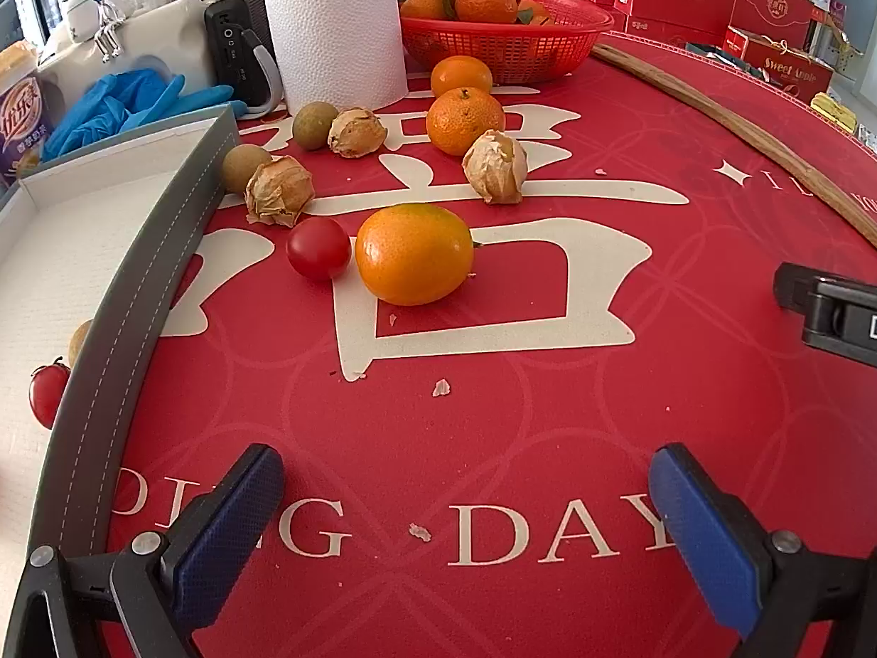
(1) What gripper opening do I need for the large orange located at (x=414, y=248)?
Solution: approx. 3.7 cm
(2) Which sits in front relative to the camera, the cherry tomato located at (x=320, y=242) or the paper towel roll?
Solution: the cherry tomato
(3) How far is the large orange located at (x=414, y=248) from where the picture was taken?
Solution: approx. 12.6 cm
